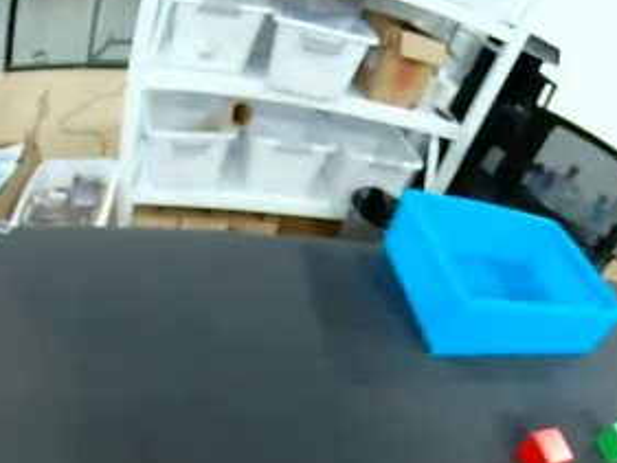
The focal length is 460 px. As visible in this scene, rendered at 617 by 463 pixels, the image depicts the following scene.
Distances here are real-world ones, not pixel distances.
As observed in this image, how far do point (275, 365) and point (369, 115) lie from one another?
4.166ft

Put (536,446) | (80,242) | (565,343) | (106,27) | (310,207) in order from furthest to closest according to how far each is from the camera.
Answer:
1. (106,27)
2. (310,207)
3. (565,343)
4. (80,242)
5. (536,446)

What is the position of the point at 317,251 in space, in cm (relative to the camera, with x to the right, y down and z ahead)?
(0.9, 2.0, 46.2)

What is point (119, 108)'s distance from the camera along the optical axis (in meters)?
2.34

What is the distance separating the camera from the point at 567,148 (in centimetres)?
110.7

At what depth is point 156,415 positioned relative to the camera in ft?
0.88

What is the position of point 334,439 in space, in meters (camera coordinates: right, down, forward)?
(0.014, 0.138, 0.288)

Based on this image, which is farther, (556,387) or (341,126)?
(341,126)

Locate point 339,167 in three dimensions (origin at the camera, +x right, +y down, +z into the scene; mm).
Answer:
(103, -228, 1655)

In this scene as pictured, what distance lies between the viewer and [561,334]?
0.40 meters

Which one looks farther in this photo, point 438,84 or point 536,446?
point 438,84

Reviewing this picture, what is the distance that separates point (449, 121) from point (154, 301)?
145.5cm

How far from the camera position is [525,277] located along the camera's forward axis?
53.0 cm

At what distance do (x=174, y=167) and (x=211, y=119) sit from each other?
193 mm

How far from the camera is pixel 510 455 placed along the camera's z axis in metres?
0.31

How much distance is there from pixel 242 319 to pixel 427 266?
0.17 meters

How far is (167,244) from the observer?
0.41 m

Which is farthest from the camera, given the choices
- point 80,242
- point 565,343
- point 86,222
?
point 86,222

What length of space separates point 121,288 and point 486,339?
315 mm

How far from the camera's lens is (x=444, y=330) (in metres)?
0.37

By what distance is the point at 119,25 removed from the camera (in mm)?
2474

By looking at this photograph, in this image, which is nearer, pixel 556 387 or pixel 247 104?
pixel 556 387

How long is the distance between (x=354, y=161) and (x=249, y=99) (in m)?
0.44
